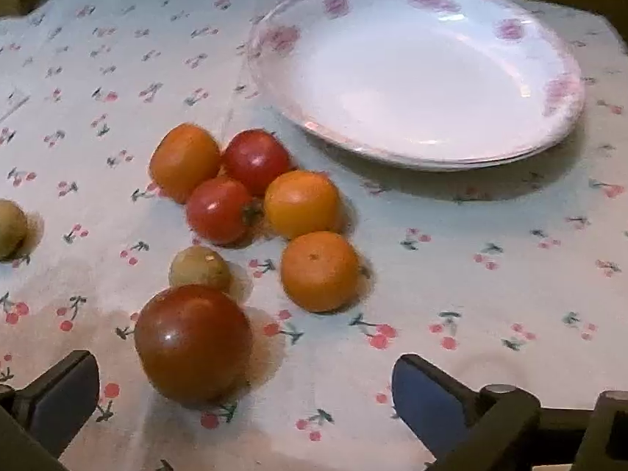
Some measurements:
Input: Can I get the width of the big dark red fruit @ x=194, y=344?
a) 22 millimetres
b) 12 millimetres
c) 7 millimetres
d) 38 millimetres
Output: d
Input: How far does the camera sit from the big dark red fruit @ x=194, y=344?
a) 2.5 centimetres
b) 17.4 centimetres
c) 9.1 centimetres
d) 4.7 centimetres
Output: b
